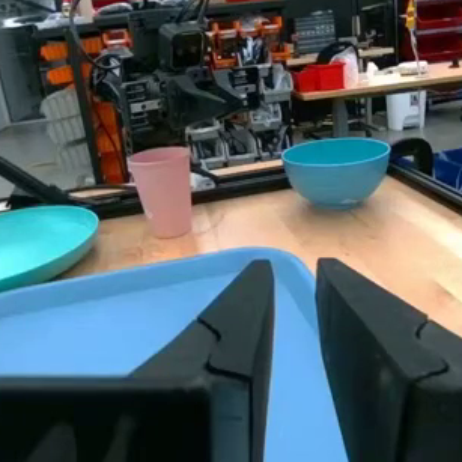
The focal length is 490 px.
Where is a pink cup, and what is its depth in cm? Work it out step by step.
Position in the image: (160, 203)
Edge pixels: (158, 148), (162, 236)
Span in pixels = sqrt((162 - 158)**2 + (236 - 148)**2) = 88 px
Actual span ~ 12.4 cm
Distance from the camera = focal length * actual span / span in pixels = 490 * 12.4 / 88 = 69.0 cm
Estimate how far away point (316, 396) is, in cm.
34.9
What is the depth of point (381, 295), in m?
0.084
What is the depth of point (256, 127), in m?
2.465
